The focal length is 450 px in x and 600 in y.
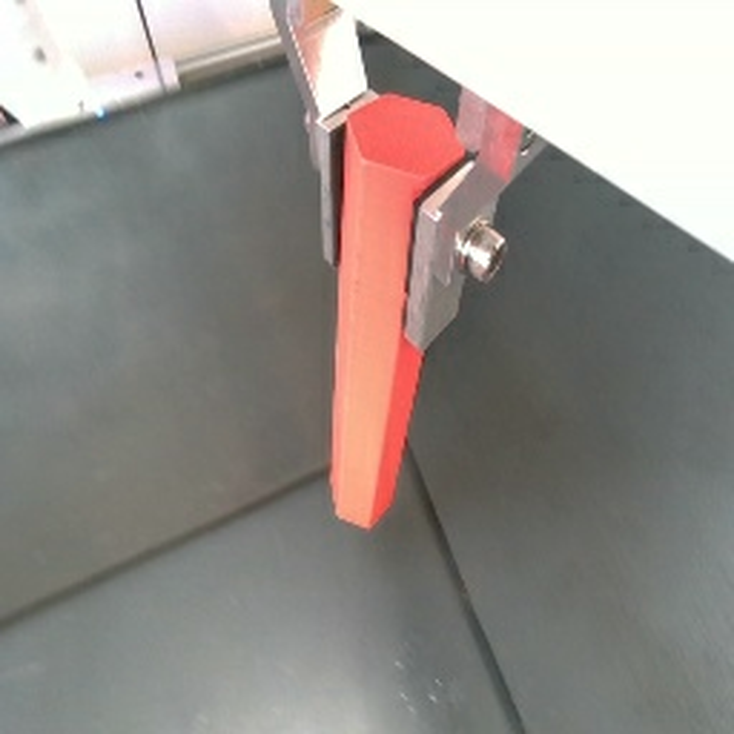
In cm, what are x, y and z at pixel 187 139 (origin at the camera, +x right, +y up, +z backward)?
(-10.8, 11.0, -28.2)

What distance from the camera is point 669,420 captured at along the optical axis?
0.226 metres

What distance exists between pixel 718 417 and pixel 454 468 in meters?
0.145

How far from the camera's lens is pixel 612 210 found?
0.261m

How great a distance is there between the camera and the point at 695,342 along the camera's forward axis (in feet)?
0.732

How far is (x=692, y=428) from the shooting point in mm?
218

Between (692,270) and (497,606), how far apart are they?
0.175 m

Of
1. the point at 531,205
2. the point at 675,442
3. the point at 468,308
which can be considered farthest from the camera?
the point at 468,308

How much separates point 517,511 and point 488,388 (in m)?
0.062

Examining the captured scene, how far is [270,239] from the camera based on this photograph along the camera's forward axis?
302mm

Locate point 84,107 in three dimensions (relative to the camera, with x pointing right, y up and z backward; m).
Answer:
(-0.267, 0.192, -0.433)

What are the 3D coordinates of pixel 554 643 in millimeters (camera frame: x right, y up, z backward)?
(108, -113, -245)

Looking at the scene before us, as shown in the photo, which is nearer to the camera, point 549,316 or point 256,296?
point 549,316

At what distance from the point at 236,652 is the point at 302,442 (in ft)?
0.361

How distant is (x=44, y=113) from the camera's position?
15.72 inches

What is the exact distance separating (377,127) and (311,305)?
19.7cm

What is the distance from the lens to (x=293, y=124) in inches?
11.67

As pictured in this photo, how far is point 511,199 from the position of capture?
308mm

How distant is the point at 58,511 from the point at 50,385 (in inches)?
2.48

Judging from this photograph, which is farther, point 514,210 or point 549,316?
point 514,210

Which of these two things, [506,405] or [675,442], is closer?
[675,442]

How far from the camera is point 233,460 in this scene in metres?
0.314

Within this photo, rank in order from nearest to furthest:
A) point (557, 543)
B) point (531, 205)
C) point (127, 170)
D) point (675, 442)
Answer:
1. point (675, 442)
2. point (557, 543)
3. point (127, 170)
4. point (531, 205)
